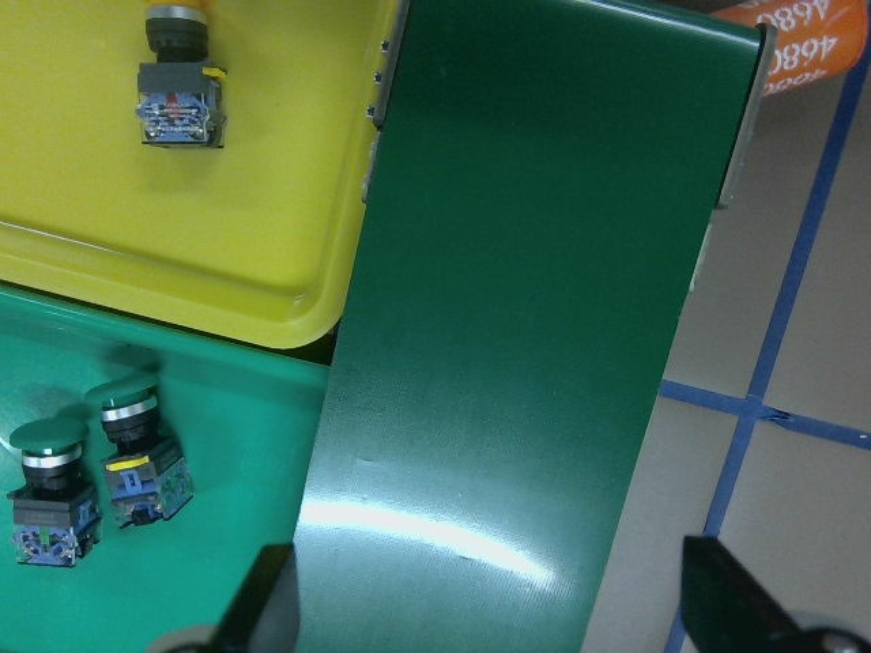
Shift the hand to face the printed orange cylinder at (821,33): how much over and up or down? Tell me briefly.
Answer:
Roughly 16.5 cm to the right and 17.8 cm up.
Estimate the straight-line distance from the gripper tips to the green tray at (240,407). Tell me briefly.
Answer:
Estimated at 24.1 cm.
Which way to the yellow tray at (232,241) from the tool tip, left or right? Tell me briefly.
Answer:
Left!
